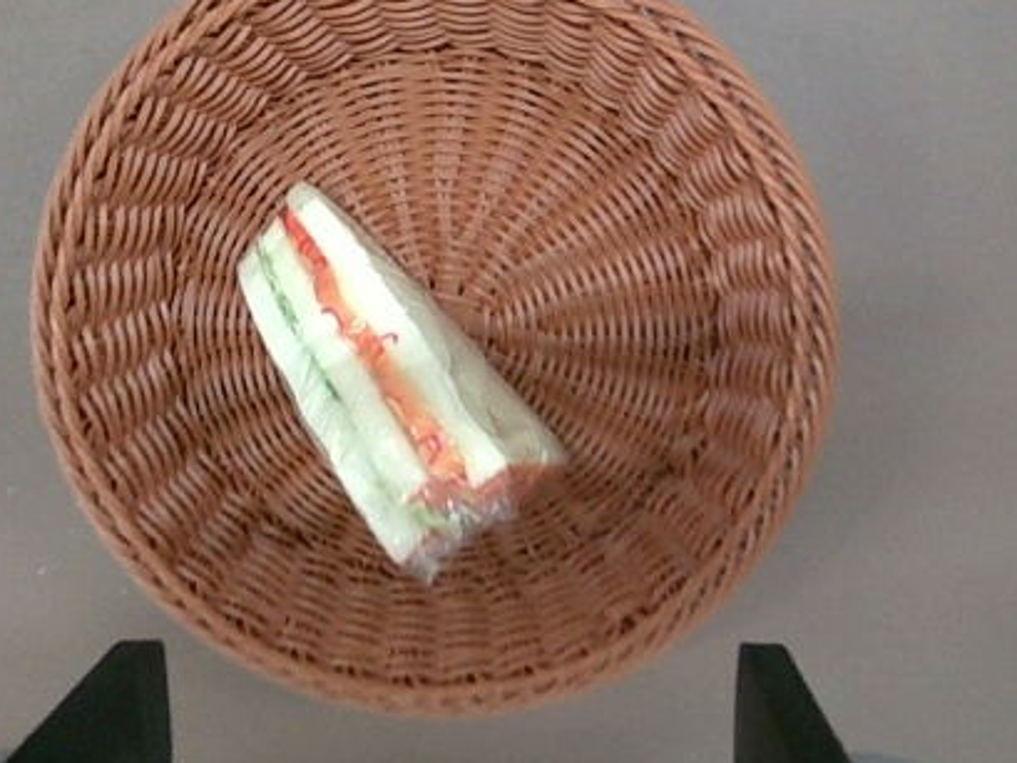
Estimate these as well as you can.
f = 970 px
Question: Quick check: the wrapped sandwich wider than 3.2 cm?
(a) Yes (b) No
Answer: (a)

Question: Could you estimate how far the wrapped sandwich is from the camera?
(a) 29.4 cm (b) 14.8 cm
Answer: (a)

